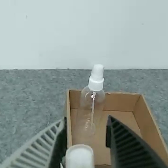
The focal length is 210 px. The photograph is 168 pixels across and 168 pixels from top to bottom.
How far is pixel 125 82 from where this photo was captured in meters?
0.596

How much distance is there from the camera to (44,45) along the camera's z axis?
23.05 inches

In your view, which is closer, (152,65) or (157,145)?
(157,145)

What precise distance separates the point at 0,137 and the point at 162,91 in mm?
426

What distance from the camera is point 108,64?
2.140 ft

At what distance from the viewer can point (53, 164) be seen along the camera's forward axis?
98mm

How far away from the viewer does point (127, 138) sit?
0.106 meters

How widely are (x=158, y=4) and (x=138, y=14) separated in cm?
5.3

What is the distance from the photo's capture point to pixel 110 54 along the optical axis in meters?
0.635

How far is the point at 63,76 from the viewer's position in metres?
0.587

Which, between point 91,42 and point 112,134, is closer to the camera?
point 112,134

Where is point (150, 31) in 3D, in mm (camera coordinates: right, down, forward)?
(192, -151, 608)

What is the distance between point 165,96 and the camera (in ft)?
1.857

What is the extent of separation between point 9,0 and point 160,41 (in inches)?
17.06

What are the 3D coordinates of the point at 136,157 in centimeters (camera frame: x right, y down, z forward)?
(2.3, 3.2, 9.1)

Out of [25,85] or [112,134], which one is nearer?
[112,134]

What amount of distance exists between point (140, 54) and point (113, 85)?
0.156 meters

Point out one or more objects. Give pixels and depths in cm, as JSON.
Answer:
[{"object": "box", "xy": [149, 125], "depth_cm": 43.2}]
